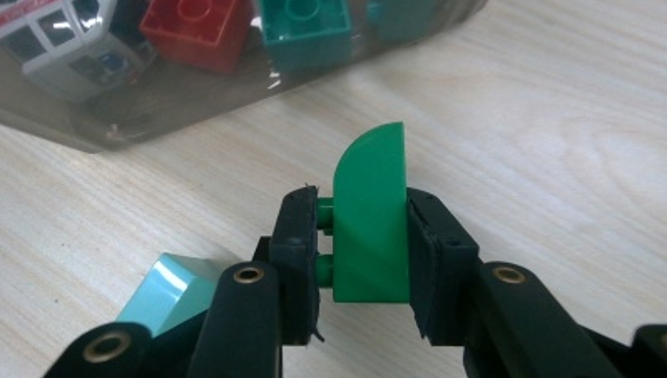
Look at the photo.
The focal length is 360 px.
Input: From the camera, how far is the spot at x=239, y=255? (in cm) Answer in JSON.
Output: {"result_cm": 13.8}
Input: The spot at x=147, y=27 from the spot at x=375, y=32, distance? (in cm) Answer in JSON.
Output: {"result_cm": 8.5}
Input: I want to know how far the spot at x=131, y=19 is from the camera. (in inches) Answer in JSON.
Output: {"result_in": 5.1}
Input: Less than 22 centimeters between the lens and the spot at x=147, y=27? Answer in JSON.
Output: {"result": true}
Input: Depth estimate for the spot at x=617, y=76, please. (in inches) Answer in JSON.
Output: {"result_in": 5.9}
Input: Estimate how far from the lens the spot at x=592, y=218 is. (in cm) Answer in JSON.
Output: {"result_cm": 13.5}
